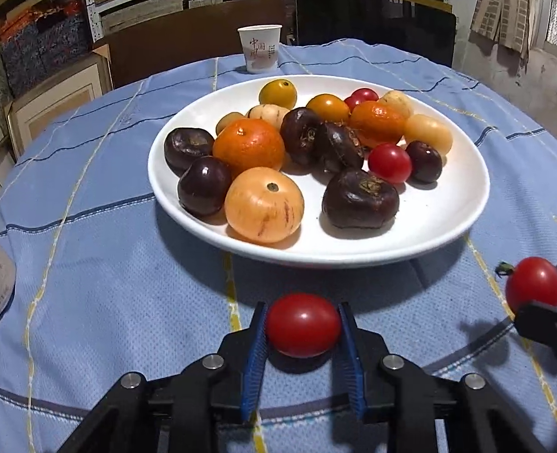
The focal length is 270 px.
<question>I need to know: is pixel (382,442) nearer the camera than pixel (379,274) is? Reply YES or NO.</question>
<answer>YES.</answer>
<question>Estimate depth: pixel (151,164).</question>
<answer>Roughly 16.4 centimeters.</answer>
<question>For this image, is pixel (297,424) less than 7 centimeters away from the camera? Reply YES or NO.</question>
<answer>NO.</answer>
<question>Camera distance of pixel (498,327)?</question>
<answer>Roughly 11.2 centimeters.</answer>
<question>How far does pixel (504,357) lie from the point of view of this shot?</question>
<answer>Roughly 9.9 centimeters.</answer>
